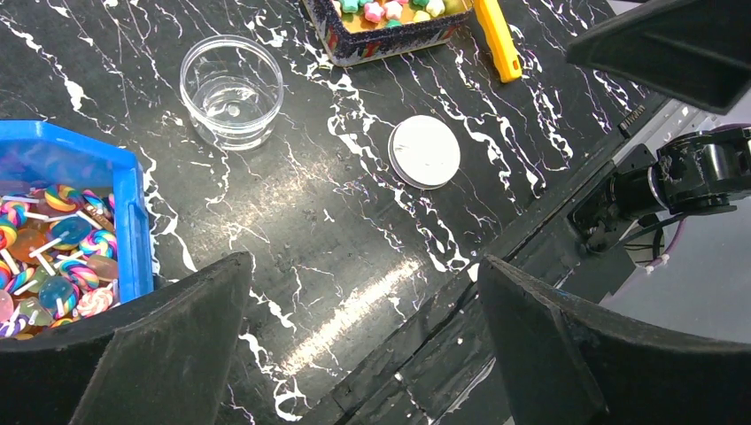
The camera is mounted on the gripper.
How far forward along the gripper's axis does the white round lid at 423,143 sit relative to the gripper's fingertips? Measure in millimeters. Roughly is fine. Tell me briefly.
About 250mm, forward only.

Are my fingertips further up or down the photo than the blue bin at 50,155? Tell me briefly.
The fingertips are further down in the photo.

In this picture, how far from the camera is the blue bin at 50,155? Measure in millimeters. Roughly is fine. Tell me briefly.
Maybe 237mm.

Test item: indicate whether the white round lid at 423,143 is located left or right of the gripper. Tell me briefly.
Looks like right.

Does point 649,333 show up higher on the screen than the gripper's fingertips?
No.

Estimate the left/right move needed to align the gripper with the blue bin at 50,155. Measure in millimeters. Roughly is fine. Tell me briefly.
Maybe 197mm left.

